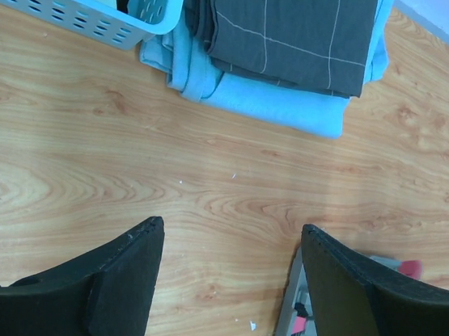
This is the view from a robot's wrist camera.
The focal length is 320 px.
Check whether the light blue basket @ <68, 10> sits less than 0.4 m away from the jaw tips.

Yes

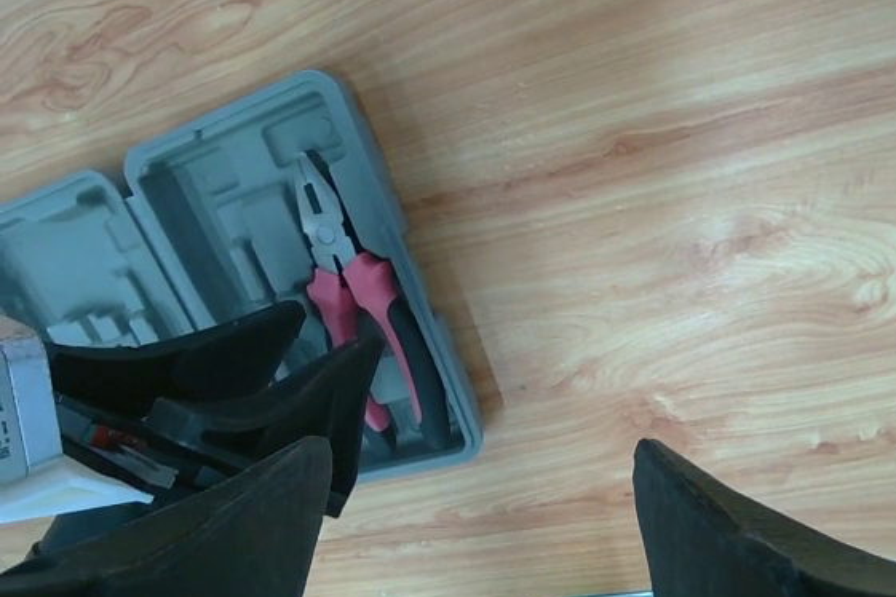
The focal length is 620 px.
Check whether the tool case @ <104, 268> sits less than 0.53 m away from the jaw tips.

Yes

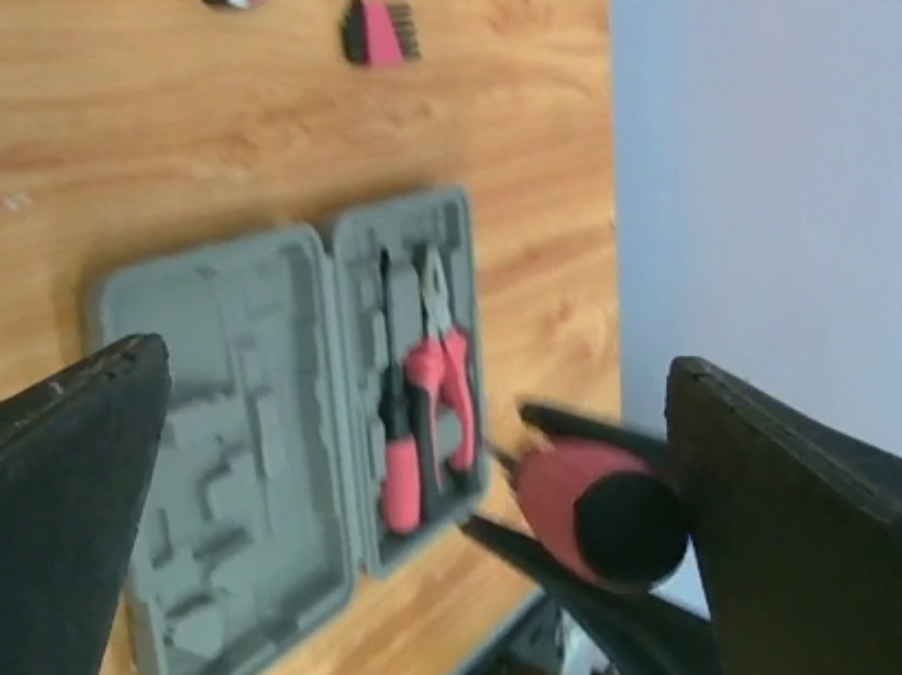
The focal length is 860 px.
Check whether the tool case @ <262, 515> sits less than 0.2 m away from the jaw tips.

No

